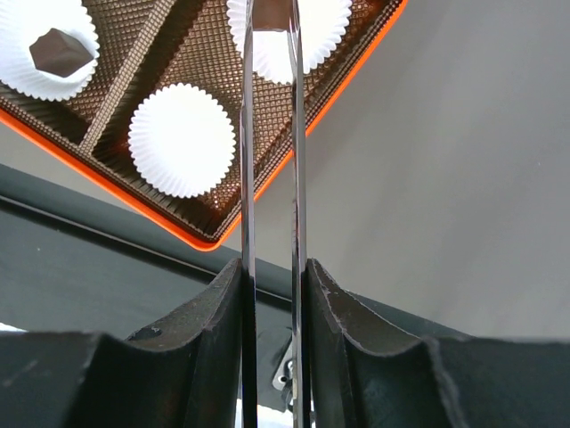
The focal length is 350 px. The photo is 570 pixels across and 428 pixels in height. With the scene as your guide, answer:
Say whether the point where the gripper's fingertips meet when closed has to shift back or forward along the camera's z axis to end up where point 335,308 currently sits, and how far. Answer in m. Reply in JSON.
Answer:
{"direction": "back", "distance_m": 0.058}

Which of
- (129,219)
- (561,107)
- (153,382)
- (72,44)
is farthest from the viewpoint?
(129,219)

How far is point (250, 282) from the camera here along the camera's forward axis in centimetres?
12.6

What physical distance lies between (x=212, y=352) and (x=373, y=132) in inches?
8.76

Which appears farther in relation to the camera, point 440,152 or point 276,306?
point 276,306

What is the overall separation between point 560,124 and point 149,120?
288 millimetres

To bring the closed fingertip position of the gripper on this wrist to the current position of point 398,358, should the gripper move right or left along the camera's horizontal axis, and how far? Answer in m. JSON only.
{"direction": "right", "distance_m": 0.017}

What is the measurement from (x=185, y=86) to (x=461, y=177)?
21.1cm

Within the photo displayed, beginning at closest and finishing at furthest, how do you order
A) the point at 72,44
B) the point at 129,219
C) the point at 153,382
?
the point at 153,382 → the point at 72,44 → the point at 129,219

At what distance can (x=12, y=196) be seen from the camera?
29.9cm

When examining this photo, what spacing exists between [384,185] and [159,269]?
0.204 meters

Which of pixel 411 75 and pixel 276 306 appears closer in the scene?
pixel 411 75

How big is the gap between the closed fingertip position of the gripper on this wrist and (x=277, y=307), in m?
0.179

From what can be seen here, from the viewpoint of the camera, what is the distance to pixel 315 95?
0.709 feet

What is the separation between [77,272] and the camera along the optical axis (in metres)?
0.309

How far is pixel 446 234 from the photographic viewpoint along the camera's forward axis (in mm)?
283

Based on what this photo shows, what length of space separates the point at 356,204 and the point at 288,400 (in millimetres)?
210

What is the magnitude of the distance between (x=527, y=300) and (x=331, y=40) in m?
0.273

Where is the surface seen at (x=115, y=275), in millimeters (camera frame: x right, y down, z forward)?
(-151, 53, 310)

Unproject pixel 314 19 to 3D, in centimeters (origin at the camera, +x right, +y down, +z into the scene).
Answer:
(1.8, -11.7, 20.5)

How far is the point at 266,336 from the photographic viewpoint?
0.324 meters

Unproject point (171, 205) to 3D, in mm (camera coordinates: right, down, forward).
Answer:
(-79, -8, 243)

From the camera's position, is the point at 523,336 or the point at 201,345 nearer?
the point at 201,345

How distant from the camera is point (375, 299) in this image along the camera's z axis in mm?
309

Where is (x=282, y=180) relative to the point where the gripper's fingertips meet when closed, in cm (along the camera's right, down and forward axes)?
(0.2, -4.8, 12.4)

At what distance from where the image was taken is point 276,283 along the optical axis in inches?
12.38

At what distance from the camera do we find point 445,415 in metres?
0.032
